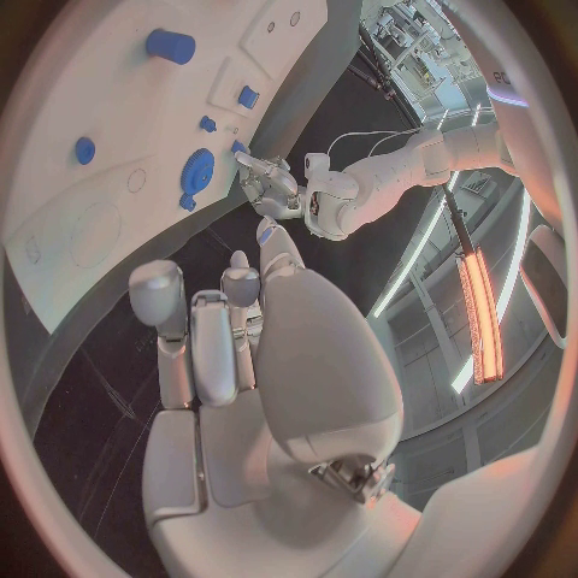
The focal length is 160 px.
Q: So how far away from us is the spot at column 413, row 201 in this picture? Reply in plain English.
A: The scene depth at the spot at column 413, row 201 is 101.8 cm.
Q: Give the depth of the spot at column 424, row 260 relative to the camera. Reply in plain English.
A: The photo places the spot at column 424, row 260 at a depth of 259.3 cm.
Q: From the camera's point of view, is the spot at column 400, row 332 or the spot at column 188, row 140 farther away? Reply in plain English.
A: Of the two, the spot at column 188, row 140 and the spot at column 400, row 332, the farther is the spot at column 400, row 332.
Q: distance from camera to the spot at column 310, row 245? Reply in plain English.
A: Relative to the camera, the spot at column 310, row 245 sits at a depth of 110.7 cm.
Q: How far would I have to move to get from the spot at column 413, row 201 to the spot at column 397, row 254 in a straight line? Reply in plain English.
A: The distance from the spot at column 413, row 201 to the spot at column 397, row 254 is 39.3 cm.
